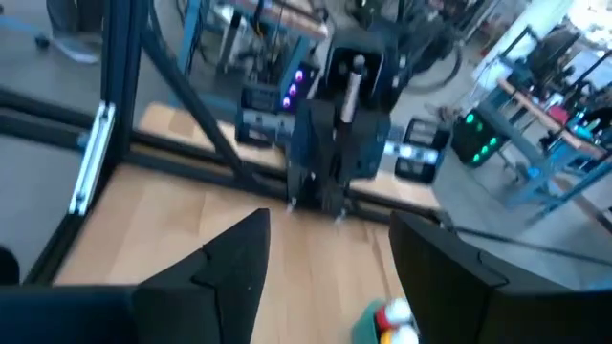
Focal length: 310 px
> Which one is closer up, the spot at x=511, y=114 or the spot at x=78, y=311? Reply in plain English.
Of the spot at x=511, y=114 and the spot at x=78, y=311, the shallower in depth is the spot at x=78, y=311.
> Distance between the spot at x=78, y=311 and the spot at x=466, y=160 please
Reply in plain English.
Measured in 3D, the distance from the spot at x=78, y=311 to the spot at x=466, y=160 is 3.76 m.
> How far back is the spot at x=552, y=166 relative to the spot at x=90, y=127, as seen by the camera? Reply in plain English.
The camera's distance to the spot at x=552, y=166 is greater than its distance to the spot at x=90, y=127 by 2.38 m.
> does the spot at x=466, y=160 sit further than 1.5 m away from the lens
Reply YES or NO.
YES
